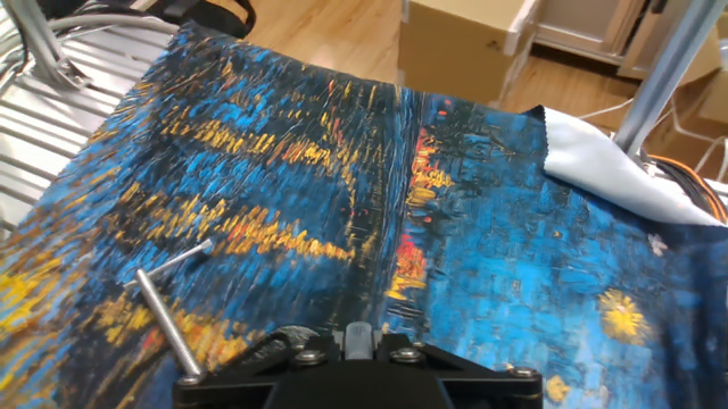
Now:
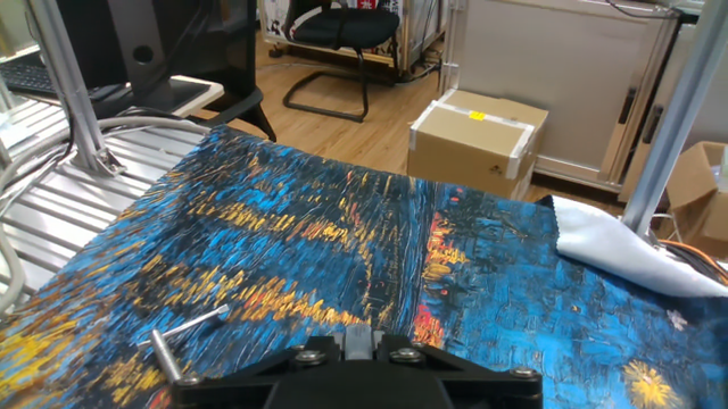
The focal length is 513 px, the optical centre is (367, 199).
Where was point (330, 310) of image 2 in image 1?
[314, 242]
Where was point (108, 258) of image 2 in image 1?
[85, 187]
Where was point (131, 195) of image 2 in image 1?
[100, 113]
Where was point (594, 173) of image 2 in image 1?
[596, 43]
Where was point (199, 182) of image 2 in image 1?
[171, 95]
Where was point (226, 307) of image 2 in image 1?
[210, 241]
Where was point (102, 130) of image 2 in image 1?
[59, 32]
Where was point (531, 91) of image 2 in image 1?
out of view
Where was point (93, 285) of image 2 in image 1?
[73, 219]
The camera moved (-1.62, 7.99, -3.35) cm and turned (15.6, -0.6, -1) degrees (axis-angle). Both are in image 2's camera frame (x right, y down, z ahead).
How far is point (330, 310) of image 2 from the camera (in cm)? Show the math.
Same point in image 1: (314, 242)
Lens distortion: small
Corrected for the turn = (314, 242) rotated by (-15.6, 0.6, 1) degrees = (314, 389)
Disparity in y = 389 - 310 = 79 px
Pixels from centre = 389 - 199 = 190 px
Depth = (focal length * move down - pixels from centre * move ahead) / disparity = (513 * 7.99 - 190 * (-3.35)) / 79 = (4098.87 - (-636.5)) / 79 = 4735.37 / 79 = 59.9 cm
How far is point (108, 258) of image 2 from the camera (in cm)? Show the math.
Same point in image 1: (85, 187)
Lens distortion: small
Corrected for the turn = (85, 187) rotated by (-15.6, 0.6, 1) degrees = (83, 324)
Disparity in y = 324 - 258 = 66 px
Pixels from centre = 324 - 199 = 125 px
Depth = (focal length * move down - pixels from centre * move ahead) / disparity = (513 * 7.99 - 125 * (-3.35)) / 66 = (4098.87 - (-418.75)) / 66 = 4517.62 / 66 = 68.4 cm
